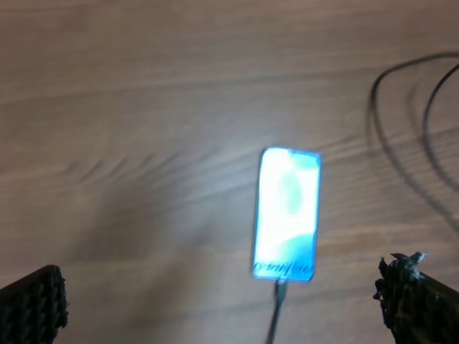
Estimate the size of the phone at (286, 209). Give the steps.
Real size ≈ 16.1 cm
Endpoints: (282, 279), (291, 148)
Apparent size = √((291 - 282)² + (279 - 148)²) = 131 px
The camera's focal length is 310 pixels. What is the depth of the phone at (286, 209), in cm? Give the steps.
Distance from the camera = focal length · real size / apparent size = 310 · 16.1 / 131 = 38.1 cm
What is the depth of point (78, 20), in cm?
40.1
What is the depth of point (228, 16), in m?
0.421
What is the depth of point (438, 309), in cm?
7.2
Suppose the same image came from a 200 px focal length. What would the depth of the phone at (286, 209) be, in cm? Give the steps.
Distance from the camera = focal length · real size / apparent size = 200 · 16.1 / 131 = 24.6 cm
